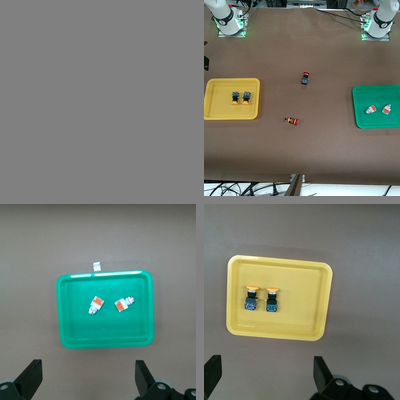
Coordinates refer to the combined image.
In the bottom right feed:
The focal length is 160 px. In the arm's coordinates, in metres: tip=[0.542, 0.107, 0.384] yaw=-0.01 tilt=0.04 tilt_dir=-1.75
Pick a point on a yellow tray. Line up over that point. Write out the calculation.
Yellow tray: at (279, 261)
Where the gripper would land: (276, 304)
Gap right in the image: about 0.014 m
Gap up in the image: about 0.137 m
Image right, in the arm's axes = (cos(yaw), sin(yaw)) = (cos(-0.01), sin(-0.01)) = (1.000, -0.010)
Image up, in the arm's axes = (-sin(yaw), cos(yaw)) = (0.010, 1.000)
Move = gap right * image right + gap up * image up = 0.014 * (1.000, -0.010) + 0.137 * (0.010, 1.000) = (0.015, 0.137) m
Target = tip + move = (0.542, 0.107) + (0.015, 0.137) = (0.557, 0.244) m
Distance to move = sqrt(0.015^2 + 0.137^2) = 0.138 m
Lined up before moving (within 0.02 m)? 0.138 >= 0.02, so no
